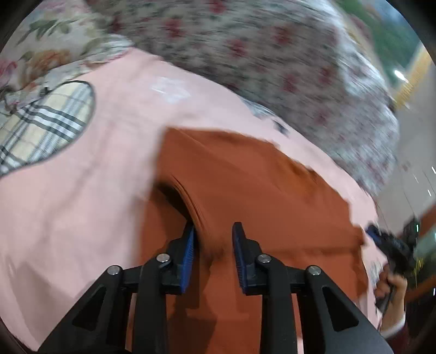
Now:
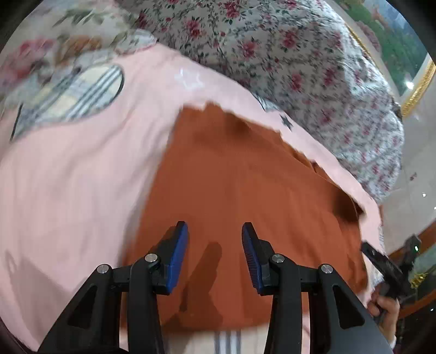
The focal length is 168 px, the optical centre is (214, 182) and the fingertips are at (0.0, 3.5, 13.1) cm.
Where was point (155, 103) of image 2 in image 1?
[132, 125]
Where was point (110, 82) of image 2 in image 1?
[80, 105]
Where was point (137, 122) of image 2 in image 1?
[114, 154]
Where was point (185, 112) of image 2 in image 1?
[169, 132]
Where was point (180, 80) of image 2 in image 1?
[160, 93]
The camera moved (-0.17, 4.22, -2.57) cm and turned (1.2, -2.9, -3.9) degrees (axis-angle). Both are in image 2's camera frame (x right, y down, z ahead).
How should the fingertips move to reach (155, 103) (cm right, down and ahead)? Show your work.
Same point in image 1: (132, 125)
Lens distortion: too large to triangulate
Depth by eye ≈ 20.8 cm
Right of the camera ≈ -8.4 cm
Down from the camera ≈ -11.1 cm
From the fingertips = (right, down, depth) - fingertips = (-8.4, -11.1, 20.8) - (0.0, 3.5, 13.1) = (-8.4, -14.6, 7.7) cm
Would closing now pinch that exact spot? no
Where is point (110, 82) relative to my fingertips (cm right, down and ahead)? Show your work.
Same point in image 1: (80, 105)
Lens distortion: too large to triangulate
Depth by eye ≈ 18.0 cm
Right of the camera ≈ -15.5 cm
Down from the camera ≈ -14.7 cm
From the fingertips = (right, down, depth) - fingertips = (-15.5, -14.7, 18.0) - (0.0, 3.5, 13.1) = (-15.5, -18.2, 4.9) cm
Would closing now pinch that exact spot? no
